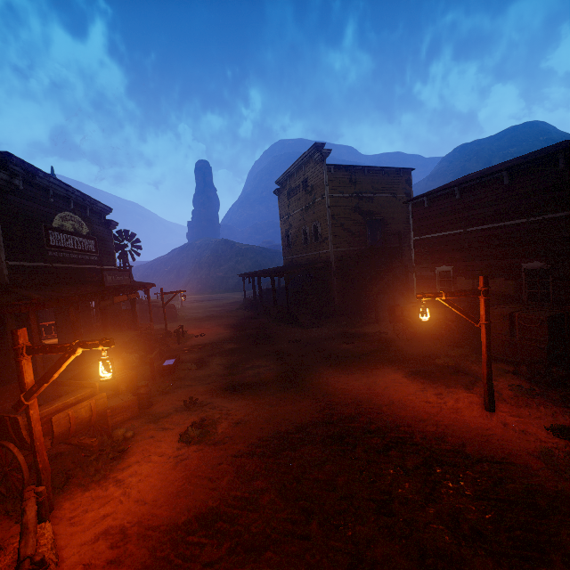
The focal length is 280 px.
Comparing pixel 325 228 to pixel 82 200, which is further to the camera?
pixel 325 228

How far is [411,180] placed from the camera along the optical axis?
2338 centimetres

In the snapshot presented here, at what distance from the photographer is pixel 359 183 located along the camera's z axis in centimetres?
2164

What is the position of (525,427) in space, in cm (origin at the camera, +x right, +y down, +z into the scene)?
(535, 318, 635)

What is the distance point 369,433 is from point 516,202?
35.5 feet

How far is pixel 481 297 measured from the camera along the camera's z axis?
273 inches

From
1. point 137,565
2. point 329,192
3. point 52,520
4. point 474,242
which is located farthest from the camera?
point 329,192

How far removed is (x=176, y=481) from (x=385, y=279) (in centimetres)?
1548

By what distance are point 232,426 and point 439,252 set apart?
1298cm

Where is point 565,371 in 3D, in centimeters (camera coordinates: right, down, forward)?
(855, 264, 867)

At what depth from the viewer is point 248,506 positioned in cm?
491

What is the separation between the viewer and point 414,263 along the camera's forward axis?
16266 millimetres

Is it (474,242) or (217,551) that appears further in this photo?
(474,242)

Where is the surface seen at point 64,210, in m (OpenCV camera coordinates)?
(-10.74, -3.62, 13.88)

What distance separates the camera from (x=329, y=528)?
4.37 metres

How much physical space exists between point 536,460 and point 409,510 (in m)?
2.90

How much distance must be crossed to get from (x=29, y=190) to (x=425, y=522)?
16.2 meters

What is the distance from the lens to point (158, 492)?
17.8 feet

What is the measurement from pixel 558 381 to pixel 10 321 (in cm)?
1709

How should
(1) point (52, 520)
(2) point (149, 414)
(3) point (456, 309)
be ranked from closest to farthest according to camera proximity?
(1) point (52, 520), (3) point (456, 309), (2) point (149, 414)

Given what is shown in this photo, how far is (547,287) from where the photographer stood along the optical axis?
18.3 meters

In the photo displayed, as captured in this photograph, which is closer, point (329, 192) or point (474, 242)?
point (474, 242)

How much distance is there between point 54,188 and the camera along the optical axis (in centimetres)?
1292
